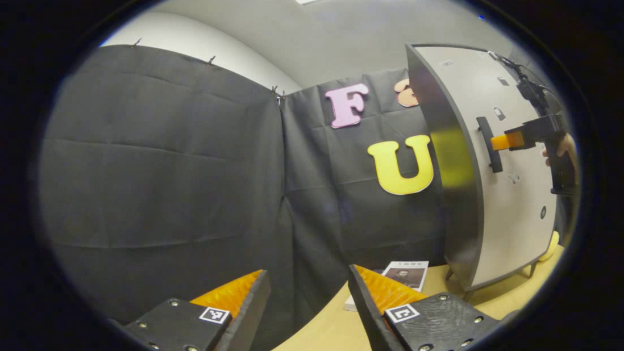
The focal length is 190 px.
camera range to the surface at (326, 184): 105.5 cm
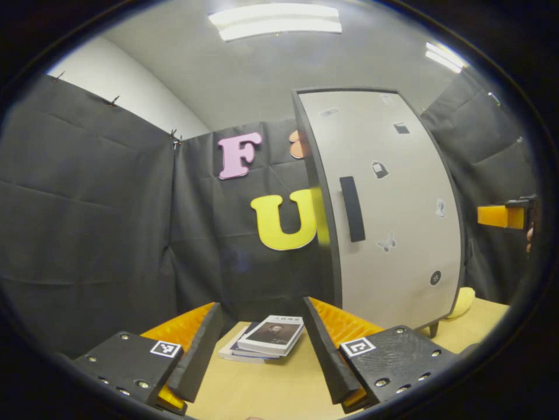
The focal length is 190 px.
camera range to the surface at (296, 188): 104.2 cm
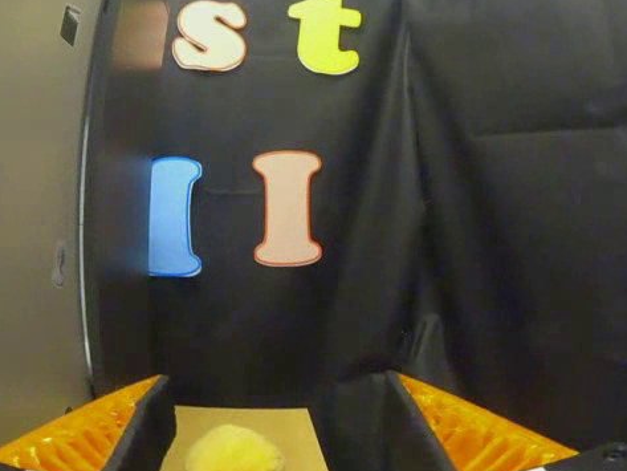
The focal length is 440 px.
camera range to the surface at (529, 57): 68.9 cm
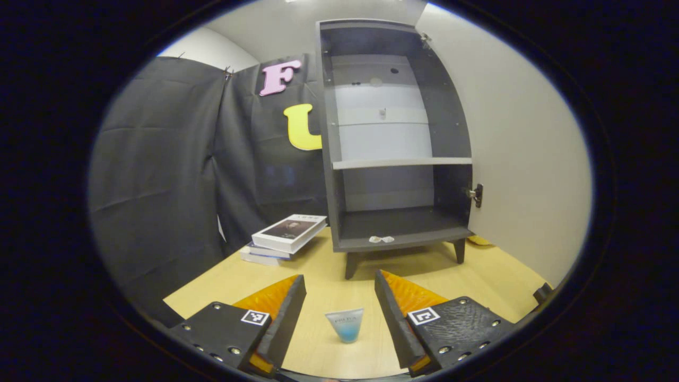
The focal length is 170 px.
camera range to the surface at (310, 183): 23.7 cm
